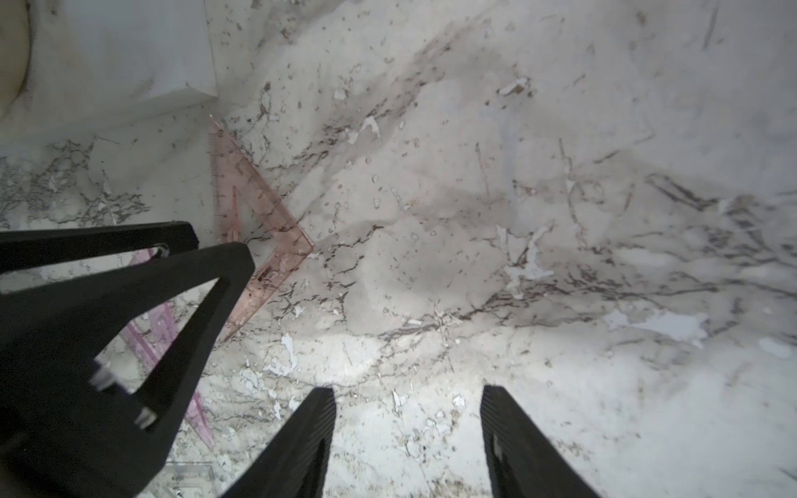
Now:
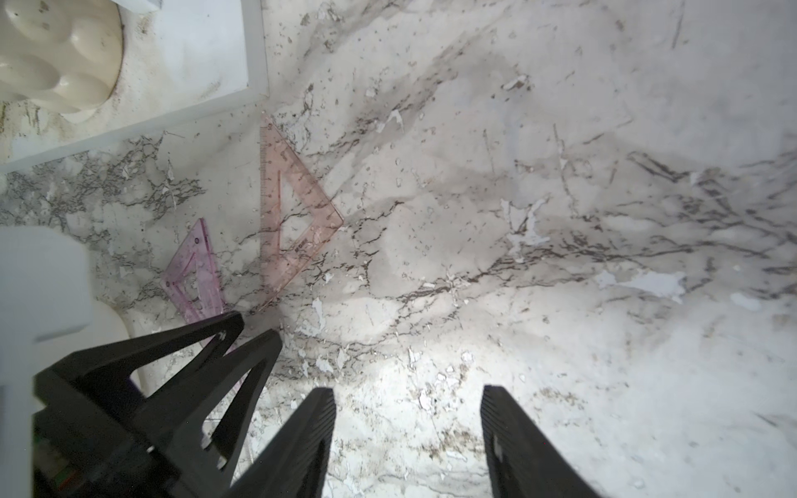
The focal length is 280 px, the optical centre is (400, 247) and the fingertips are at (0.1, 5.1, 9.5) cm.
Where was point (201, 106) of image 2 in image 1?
[135, 107]
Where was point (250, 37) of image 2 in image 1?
[187, 22]
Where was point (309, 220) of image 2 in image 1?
[272, 246]
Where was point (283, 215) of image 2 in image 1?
[242, 238]
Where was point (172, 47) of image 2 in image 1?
[90, 34]
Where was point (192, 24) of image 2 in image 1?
[113, 4]
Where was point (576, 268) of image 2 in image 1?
[583, 306]
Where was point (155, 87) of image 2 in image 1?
[73, 83]
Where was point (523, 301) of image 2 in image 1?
[523, 342]
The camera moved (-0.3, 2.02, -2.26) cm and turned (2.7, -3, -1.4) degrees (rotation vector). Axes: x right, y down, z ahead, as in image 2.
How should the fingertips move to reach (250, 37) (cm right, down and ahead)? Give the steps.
Same point in image 1: (187, 22)
Lens distortion: small
Corrected for the turn = (187, 22) rotated by (-2.7, 3, 1.4) degrees = (221, 46)
Shift in x = 221 - 250 = -29 px
Pixels from centre = 221 - 400 = -179 px
Depth = (focal length × move right - pixels from centre × move ahead) / shift = (280 × (-0.3) - (-179) × (-2.26)) / (-29) = (-84 - 404.54) / (-29) = -488.54 / (-29) = 16.8 cm
Right of the camera ≈ -9.0 cm
Down from the camera ≈ -11.8 cm
Offset = (right, down, depth) - fingertips = (-9.0, -11.8, 16.8) - (0.1, 5.1, 9.5) = (-9.1, -16.9, 7.3) cm
Between the fingers? no
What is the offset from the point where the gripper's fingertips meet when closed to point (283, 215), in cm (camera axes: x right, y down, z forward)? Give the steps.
Same point in image 1: (242, 238)
Lens distortion: small
Corrected for the turn = (242, 238) rotated by (-2.7, 3, 1.4) degrees = (261, 248)
Shift in y = 248 - 215 = 33 px
Pixels from centre = 248 - 247 = 1 px
Depth = (focal length × move down - pixels from centre × move ahead) / shift = (280 × 2.02 - 1 × (-2.26)) / 33 = (565.6 - (-2.26)) / 33 = 567.86 / 33 = 17.2 cm
Right of the camera ≈ -7.2 cm
Down from the camera ≈ -1.8 cm
Offset = (right, down, depth) - fingertips = (-7.2, -1.8, 17.2) - (0.1, 5.1, 9.5) = (-7.3, -6.9, 7.7) cm
Between the fingers? no
